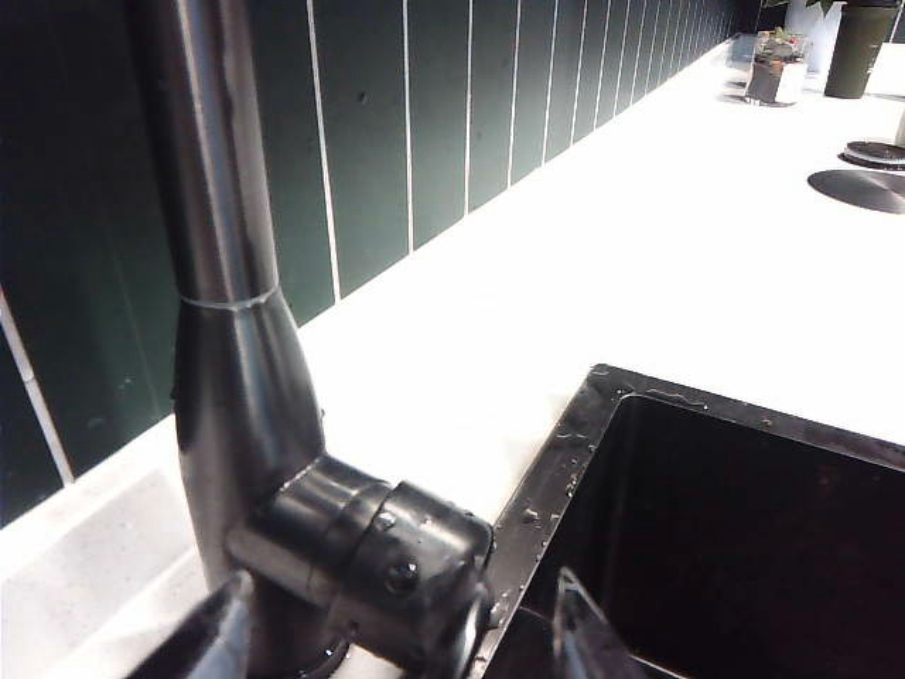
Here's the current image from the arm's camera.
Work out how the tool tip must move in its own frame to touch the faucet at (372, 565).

left: 15 mm, down: 49 mm, forward: 50 mm

